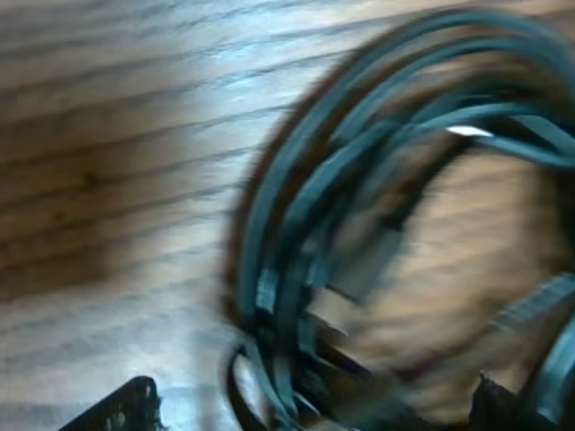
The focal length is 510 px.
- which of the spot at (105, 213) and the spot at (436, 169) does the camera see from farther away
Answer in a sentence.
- The spot at (436, 169) is farther.
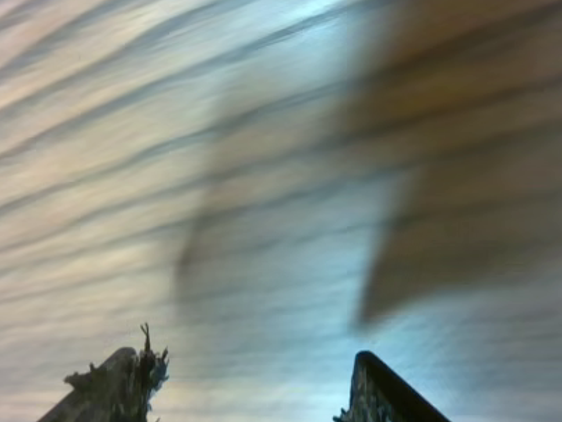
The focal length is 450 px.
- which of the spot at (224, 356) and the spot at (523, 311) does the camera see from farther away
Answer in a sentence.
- The spot at (224, 356) is farther.
